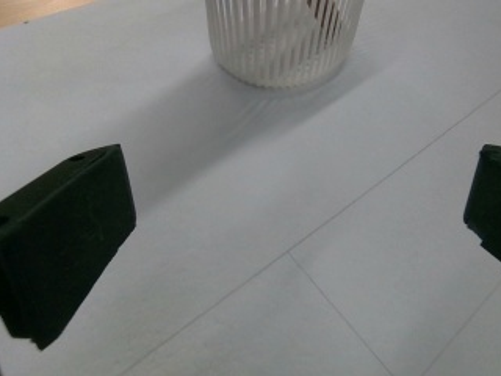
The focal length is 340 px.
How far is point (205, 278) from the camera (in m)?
0.189
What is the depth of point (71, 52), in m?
0.278
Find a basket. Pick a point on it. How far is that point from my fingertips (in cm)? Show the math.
Where the fingertips would meet: pixel (290, 173), depth ≈ 10.8 cm
Basket: pixel (284, 39), depth ≈ 23.1 cm
Ahead = object depth - fingertip depth = 23.1 - 10.8 = 12.3 cm
Right of the fingertips ≈ 0.1 cm
Down from the fingertips ≈ -9.7 cm
Straight-line distance = sqrt(ahead^2 + right^2 + down^2) = sqrt(12.3^2 + 0.1^2 + (-9.7)^2) = 15.7 cm
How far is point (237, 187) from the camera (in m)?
0.222
